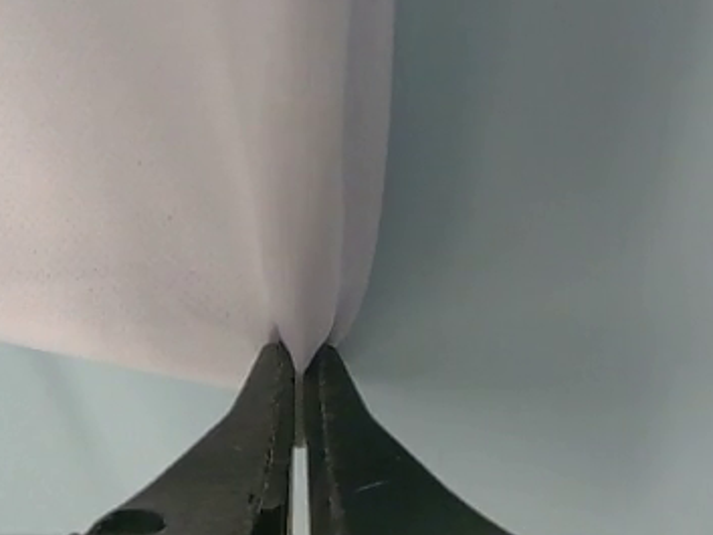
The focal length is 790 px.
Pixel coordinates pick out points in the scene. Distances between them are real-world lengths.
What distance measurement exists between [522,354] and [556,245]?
0.80 inches

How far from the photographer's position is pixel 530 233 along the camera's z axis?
0.120 meters

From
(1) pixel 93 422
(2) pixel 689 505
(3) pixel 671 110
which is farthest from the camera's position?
(1) pixel 93 422

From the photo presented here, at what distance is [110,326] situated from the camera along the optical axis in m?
0.174

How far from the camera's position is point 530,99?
112 millimetres

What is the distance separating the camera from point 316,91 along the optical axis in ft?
0.437

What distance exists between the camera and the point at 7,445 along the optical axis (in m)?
0.189

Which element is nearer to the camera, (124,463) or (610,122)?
(610,122)

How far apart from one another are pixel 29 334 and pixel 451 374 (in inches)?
4.01

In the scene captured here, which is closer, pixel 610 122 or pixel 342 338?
pixel 610 122

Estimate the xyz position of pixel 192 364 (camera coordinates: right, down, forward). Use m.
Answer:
(-0.035, 0.021, 0.164)

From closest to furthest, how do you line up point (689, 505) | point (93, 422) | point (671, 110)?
point (671, 110)
point (689, 505)
point (93, 422)

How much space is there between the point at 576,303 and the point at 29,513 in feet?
0.510

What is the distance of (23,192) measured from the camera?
0.167 metres

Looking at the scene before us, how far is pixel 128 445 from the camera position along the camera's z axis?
0.174 m

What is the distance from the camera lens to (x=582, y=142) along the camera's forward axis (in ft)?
0.366

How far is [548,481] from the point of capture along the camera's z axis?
0.458 ft

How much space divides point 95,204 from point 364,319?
0.064m

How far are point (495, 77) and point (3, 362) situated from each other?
13.3 cm

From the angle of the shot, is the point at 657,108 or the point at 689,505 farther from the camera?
the point at 689,505

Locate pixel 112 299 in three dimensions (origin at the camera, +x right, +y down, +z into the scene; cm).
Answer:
(-5.4, 0.7, 17.2)

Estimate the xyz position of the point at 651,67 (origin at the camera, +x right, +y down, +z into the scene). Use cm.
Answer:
(3.7, -2.5, 10.5)
